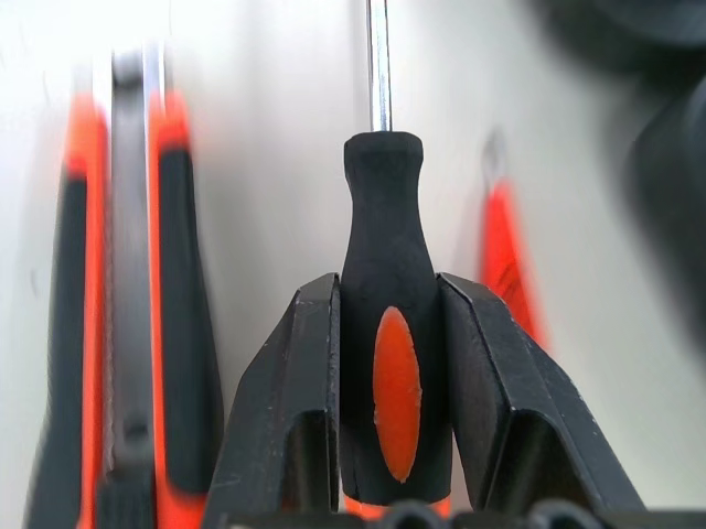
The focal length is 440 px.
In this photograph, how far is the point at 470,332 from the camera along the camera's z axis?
7.1 centimetres

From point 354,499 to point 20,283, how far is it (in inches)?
3.99

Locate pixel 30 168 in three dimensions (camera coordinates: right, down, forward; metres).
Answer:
(-0.092, -0.028, 0.123)

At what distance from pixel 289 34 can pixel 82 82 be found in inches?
2.63

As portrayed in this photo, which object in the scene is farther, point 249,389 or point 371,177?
point 371,177

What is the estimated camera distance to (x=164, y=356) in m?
0.10

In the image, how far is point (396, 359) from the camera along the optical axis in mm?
77

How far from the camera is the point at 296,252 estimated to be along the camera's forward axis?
0.12 m

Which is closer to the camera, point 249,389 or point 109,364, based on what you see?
point 249,389

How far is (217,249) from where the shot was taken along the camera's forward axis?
0.402ft

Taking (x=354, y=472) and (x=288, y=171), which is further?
(x=288, y=171)

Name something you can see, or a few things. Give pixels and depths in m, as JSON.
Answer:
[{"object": "black-and-orange screwdriver handle", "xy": [388, 332], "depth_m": 0.078}, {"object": "utility knife", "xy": [129, 321], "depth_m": 0.109}]

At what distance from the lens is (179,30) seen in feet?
0.47

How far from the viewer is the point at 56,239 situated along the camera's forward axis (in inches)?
4.55

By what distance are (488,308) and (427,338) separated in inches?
0.50

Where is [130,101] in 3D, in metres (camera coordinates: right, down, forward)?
(-0.067, -0.050, 0.131)

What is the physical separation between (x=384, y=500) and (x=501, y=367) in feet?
0.12

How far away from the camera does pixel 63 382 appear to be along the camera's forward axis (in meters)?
0.10
